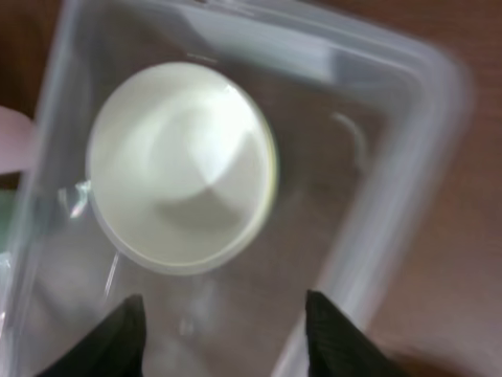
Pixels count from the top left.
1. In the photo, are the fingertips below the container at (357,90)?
yes
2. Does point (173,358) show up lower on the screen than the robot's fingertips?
yes
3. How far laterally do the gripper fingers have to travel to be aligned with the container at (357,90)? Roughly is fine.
88 mm right
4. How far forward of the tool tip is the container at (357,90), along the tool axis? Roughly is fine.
150 mm
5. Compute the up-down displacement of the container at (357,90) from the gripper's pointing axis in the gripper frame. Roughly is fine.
38 mm up
